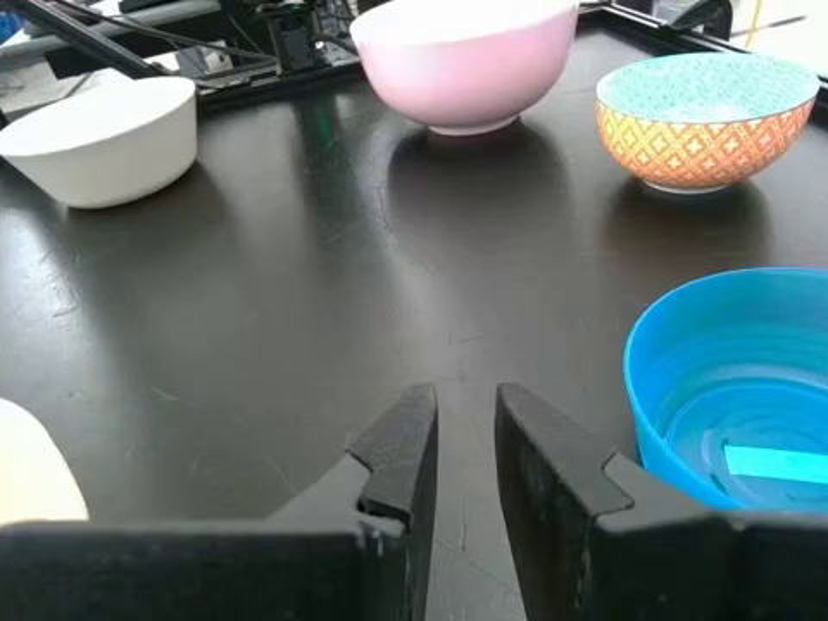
In the gripper's camera frame: up or down to point at the teal bowl located at <789, 414>?

down

The teal bowl located at <789, 414> left of the gripper? Write 1 for yes and 0 for no.

0

Tell me whether the jaws would still fall short of the teal bowl located at <789, 414> once pushed 6 cm along their axis. Write 1 for yes and 0 for no.

1

